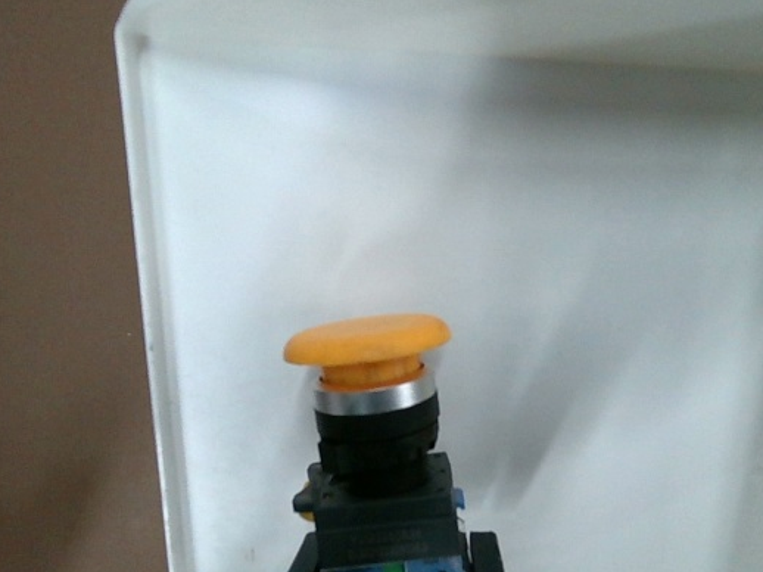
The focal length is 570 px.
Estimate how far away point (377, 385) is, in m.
0.133
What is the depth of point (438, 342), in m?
0.142
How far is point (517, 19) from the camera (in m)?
0.151
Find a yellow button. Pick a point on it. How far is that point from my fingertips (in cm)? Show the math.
Where the fingertips would meet: pixel (400, 560), depth ≈ 16.4 cm
Yellow button: pixel (367, 351), depth ≈ 13.2 cm
Forward = object depth − fingertip depth = 13.2 − 16.4 = -3.2 cm
Right of the fingertips ≈ -0.5 cm
Down from the fingertips ≈ -6.0 cm
Straight-line distance = √(forward² + right² + down²) = √((-3.2)² + (-0.5)² + (-6.0)²) = 6.8 cm
